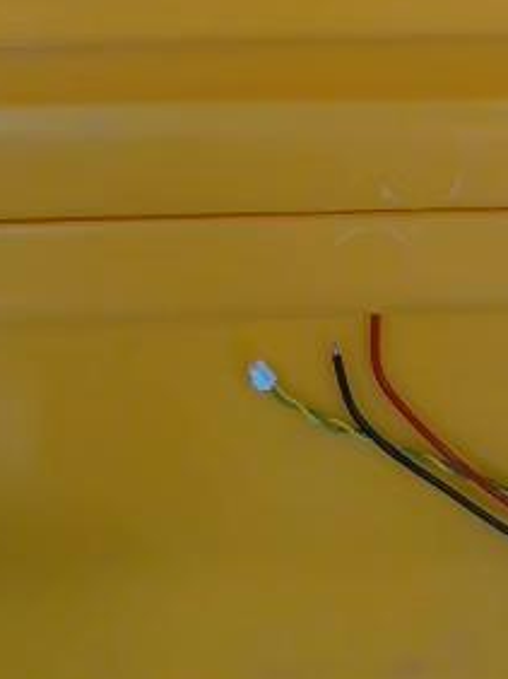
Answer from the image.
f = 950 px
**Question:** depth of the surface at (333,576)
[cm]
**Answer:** 22.6

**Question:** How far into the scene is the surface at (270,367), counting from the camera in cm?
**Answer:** 20.9

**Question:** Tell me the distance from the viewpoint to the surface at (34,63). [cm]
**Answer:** 19.0

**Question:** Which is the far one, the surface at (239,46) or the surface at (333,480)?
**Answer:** surface at (333,480)

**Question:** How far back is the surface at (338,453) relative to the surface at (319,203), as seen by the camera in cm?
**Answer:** 8.3

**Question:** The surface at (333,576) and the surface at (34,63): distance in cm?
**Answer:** 13.0

